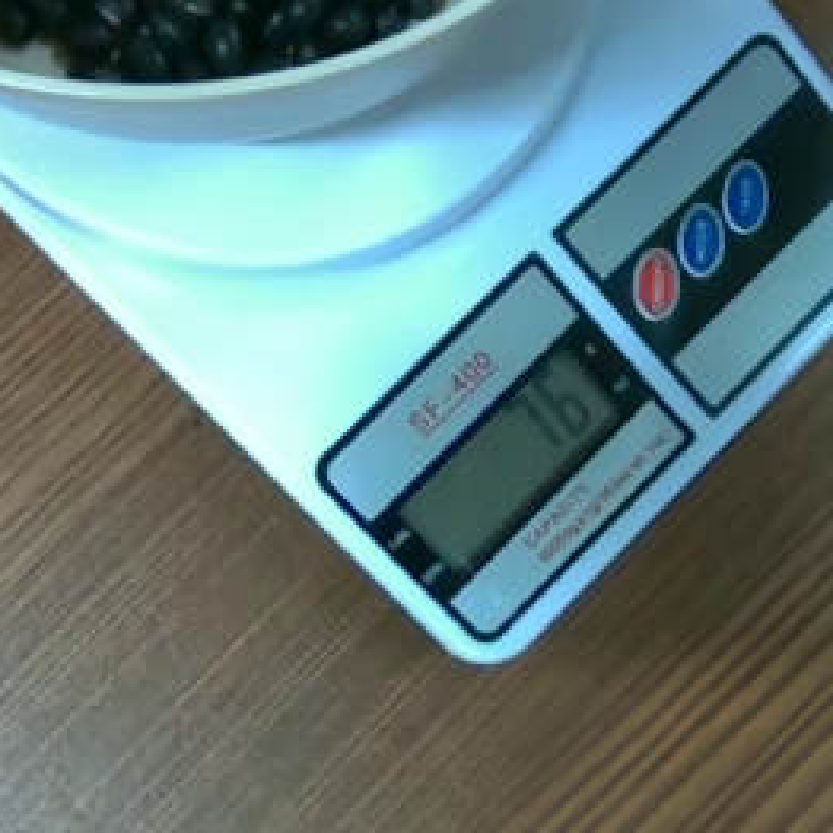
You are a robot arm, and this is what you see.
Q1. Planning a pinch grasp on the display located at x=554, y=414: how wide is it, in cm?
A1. 2.0cm

